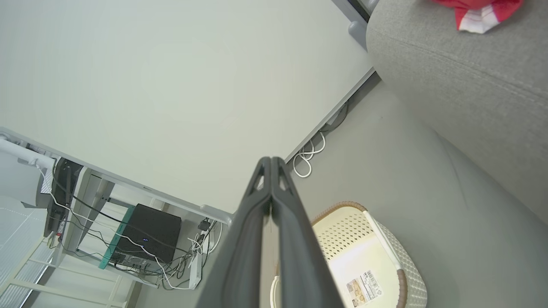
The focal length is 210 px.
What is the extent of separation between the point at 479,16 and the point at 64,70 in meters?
0.919

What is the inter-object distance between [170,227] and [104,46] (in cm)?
191.5

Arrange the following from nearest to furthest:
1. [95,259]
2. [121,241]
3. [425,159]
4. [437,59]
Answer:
[437,59] → [425,159] → [95,259] → [121,241]

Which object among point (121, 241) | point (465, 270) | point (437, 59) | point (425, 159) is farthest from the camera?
point (121, 241)

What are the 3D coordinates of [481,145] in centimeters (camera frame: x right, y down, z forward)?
(22.8, -0.8, 21.6)

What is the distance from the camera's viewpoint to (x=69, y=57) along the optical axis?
577 mm

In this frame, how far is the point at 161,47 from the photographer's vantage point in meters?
0.595

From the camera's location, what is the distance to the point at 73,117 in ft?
2.232

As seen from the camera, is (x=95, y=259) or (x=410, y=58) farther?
(x=95, y=259)

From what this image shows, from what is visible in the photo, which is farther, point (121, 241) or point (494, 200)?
point (121, 241)

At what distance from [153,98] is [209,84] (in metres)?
0.190

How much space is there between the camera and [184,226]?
6.667 ft

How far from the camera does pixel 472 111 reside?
19.4 cm

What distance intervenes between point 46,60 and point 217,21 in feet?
1.698

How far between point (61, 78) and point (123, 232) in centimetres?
149.4

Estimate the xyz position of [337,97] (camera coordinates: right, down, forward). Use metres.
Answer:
(0.236, -0.199, 0.754)

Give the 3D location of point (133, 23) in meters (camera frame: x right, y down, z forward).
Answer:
(-0.377, -0.353, 0.552)

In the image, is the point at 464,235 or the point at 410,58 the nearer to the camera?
the point at 410,58

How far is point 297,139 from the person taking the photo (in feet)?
2.752

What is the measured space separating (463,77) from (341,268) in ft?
1.667

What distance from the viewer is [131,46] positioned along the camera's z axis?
0.584m

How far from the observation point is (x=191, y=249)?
1.486 m

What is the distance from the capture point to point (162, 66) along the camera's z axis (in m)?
0.625
